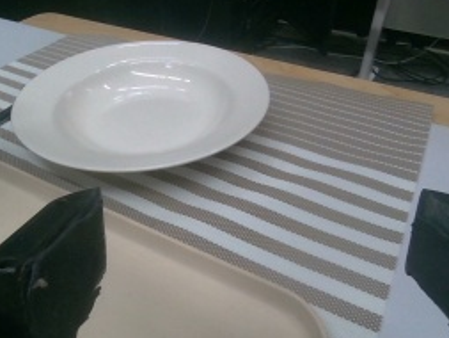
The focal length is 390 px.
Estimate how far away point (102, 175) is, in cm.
30.1
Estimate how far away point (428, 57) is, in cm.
184.3
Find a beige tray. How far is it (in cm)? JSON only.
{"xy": [197, 335], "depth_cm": 20.4}
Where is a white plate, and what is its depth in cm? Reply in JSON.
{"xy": [141, 105], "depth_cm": 36.5}
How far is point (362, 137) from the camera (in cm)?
33.6
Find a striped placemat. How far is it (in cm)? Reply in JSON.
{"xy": [290, 205], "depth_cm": 27.6}
